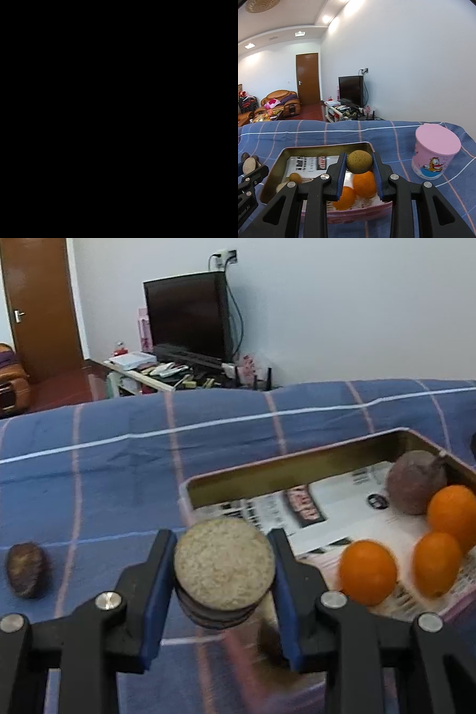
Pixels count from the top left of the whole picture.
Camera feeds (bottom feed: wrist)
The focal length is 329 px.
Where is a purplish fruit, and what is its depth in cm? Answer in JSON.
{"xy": [415, 481], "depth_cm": 20.3}
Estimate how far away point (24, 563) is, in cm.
18.0
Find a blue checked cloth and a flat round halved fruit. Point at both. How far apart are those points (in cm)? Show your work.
Blue checked cloth: pixel (43, 465), depth ~ 26.5 cm
Flat round halved fruit: pixel (224, 566), depth ~ 9.6 cm
Difference in the image plane ~ 16.3 cm
Depth difference = 26.5 - 9.6 = 16.9 cm
Straight-line distance = sqrt(difference in the image plane**2 + depth difference**2) = sqrt(16.3**2 + 16.9**2) = 23.5 cm
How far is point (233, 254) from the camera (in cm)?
137.6
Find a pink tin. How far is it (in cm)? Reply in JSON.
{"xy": [337, 459], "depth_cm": 24.7}
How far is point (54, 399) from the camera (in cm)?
300.6
